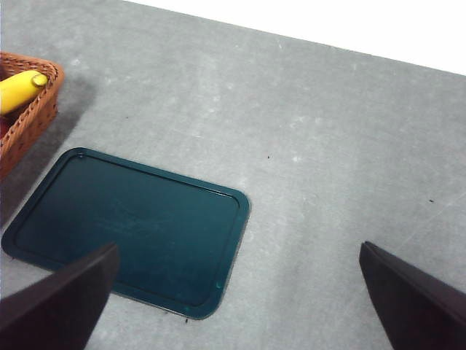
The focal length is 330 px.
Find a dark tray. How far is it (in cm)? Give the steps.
Location: (131, 226)
Edge pixels: (33, 193), (234, 261)
Size in pixels = √((234 − 33)² + (261 − 193)²) = 212 px
True size ≈ 27.0 cm
Depth = focal length × true size / size in pixels = 330 × 27.0 / 212 = 42.0 cm
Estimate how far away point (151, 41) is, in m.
0.611
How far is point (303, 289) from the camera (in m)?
0.377
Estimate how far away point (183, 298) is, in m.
0.361
